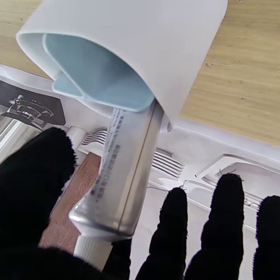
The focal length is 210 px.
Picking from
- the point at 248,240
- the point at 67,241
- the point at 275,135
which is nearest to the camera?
the point at 275,135

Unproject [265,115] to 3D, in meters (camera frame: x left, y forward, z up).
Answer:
(-0.166, 0.271, 0.032)

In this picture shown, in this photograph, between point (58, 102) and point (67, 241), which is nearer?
point (67, 241)

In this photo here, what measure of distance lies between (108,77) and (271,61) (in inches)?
6.24

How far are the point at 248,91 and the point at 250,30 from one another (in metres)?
0.088

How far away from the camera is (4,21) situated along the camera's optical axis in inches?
15.12

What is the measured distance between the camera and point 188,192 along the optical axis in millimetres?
439

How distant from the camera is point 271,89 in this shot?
224mm

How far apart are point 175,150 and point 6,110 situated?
57.4cm

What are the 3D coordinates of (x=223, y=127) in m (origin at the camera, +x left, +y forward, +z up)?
(-0.149, 0.371, 0.023)

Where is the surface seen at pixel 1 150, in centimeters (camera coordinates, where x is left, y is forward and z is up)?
(38.8, 61.6, -3.0)

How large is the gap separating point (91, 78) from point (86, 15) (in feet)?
0.118

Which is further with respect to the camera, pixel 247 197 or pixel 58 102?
pixel 58 102

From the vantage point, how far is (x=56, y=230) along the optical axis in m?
0.474

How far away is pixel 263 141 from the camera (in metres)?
0.368

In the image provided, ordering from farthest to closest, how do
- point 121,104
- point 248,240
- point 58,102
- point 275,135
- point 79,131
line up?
point 58,102 > point 79,131 > point 248,240 > point 275,135 > point 121,104

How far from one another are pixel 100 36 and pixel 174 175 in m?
0.396

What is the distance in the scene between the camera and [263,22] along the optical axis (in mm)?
163

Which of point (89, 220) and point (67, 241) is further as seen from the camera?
point (67, 241)

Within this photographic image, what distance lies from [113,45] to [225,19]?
0.450 feet

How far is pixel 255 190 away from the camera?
1.303ft

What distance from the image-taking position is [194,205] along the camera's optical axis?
42.8cm

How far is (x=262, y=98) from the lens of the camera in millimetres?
243
